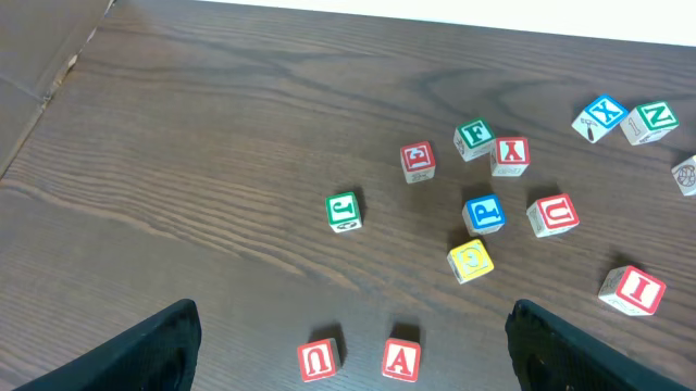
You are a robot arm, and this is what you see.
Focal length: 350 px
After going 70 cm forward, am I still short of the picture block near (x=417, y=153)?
Nope
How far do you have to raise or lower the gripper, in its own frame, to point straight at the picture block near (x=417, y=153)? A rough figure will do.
2 in down
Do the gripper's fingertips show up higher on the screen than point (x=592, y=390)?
Yep
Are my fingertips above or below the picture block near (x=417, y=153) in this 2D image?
Below
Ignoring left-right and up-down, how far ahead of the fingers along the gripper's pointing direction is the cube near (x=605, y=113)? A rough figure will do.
Around 11 in
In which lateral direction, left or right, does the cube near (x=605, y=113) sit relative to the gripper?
Right
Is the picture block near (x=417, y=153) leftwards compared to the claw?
Nope
